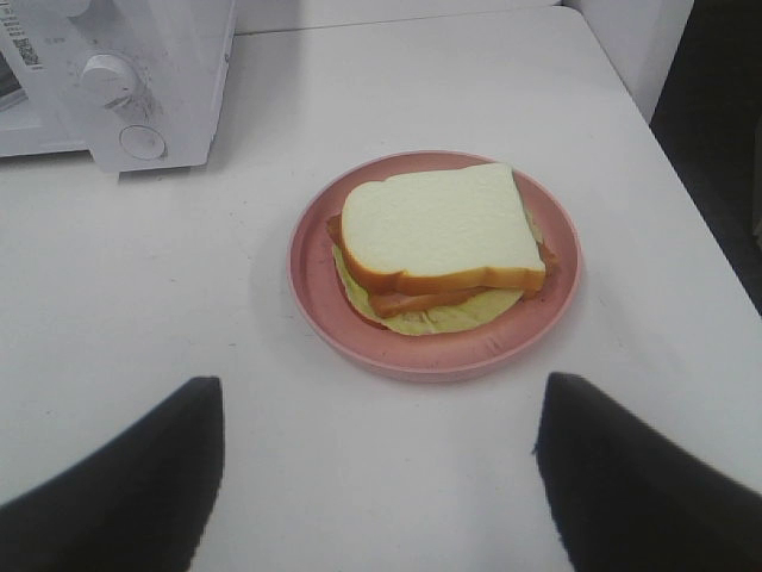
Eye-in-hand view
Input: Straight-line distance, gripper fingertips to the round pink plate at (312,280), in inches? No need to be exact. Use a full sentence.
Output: The round pink plate at (312,280) sits 13 in from the gripper's fingertips.
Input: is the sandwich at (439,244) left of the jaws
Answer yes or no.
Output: no
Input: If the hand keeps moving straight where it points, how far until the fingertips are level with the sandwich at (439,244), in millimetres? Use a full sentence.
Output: In the pointing direction, the distance still to close between the jaws and the sandwich at (439,244) is 275 mm.
